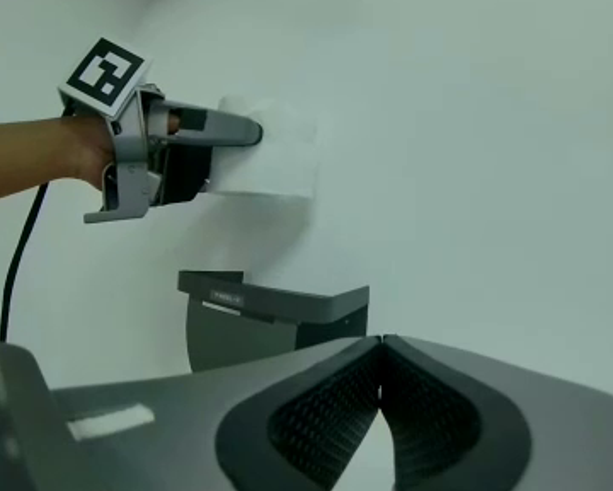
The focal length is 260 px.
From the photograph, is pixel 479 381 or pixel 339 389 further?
pixel 339 389

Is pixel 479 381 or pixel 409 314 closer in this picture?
pixel 479 381

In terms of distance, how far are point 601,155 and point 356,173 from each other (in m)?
0.319

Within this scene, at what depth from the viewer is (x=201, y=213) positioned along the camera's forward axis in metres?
0.447

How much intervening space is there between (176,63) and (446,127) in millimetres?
705

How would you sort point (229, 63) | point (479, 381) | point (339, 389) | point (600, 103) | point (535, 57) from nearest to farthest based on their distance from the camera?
point (479, 381) < point (339, 389) < point (600, 103) < point (535, 57) < point (229, 63)

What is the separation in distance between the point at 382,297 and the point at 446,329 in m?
0.086

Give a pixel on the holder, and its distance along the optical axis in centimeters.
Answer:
[271,314], 24.3 centimeters

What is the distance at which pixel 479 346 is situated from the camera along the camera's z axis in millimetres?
243

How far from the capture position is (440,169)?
0.857 ft

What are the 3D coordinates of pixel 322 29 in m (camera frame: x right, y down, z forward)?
(0.004, -0.380, 0.374)

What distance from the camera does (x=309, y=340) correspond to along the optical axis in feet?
0.796

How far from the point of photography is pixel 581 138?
0.566 feet

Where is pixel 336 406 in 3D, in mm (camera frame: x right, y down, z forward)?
(7, 55, 83)

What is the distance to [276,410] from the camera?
0.210 ft

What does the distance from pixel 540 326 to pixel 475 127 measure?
25.2cm

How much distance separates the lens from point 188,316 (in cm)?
30.4

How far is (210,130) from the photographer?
235mm
